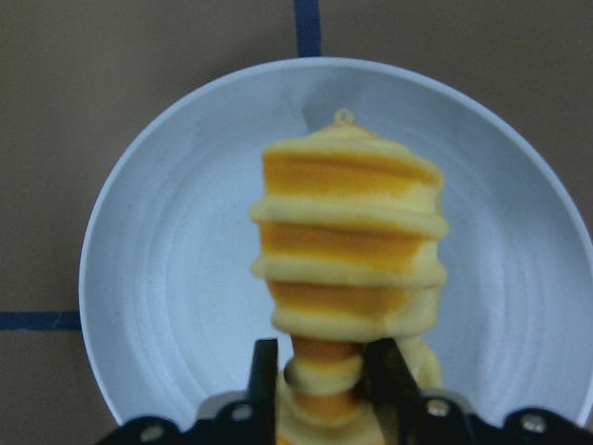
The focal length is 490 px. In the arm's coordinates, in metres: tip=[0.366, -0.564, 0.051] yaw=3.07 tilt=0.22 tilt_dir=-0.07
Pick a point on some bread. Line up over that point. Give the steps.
Bread: pixel (348, 234)
Spot straight below the gripper: (325, 372)
Offset right in the picture ≈ 0.008 m
Offset up in the picture ≈ 0.045 m
Picture right, in the arm's axes = (cos(yaw), sin(yaw)) = (cos(3.07), sin(3.07)) = (-0.997, 0.072)
Picture up, in the arm's axes = (-sin(yaw), cos(yaw)) = (-0.072, -0.997)
Move = offset right × picture right + offset up × picture up = 0.008 × (-0.997, 0.072) + 0.045 × (-0.072, -0.997) = (-0.011, -0.044) m
Target = tip + move = (0.366, -0.564) + (-0.011, -0.044) = (0.355, -0.608) m
Distance to move = √((-0.011)² + (-0.044)²) = 0.045 m
Lined up to begin with (within 0.02 m)? 0.045 ≥ 0.02, so no
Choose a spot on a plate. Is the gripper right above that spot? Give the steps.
Plate: pixel (182, 257)
Spot straight below the gripper: (325, 372)
Offset right in the picture ≈ -0.074 m
Offset up in the picture ≈ 0.024 m
Picture right, in the arm's axes = (cos(yaw), sin(yaw)) = (cos(3.07), sin(3.07)) = (-0.997, 0.072)
Picture up, in the arm's axes = (-sin(yaw), cos(yaw)) = (-0.072, -0.997)
Move = offset right × picture right + offset up × picture up = -0.074 × (-0.997, 0.072) + 0.024 × (-0.072, -0.997) = (0.072, -0.029) m
Target = tip + move = (0.366, -0.564) + (0.072, -0.029) = (0.438, -0.593) m
Distance to move = √(0.072² + (-0.029)²) = 0.078 m
Lined up (within 0.02 m)? 0.078 ≥ 0.02, so no
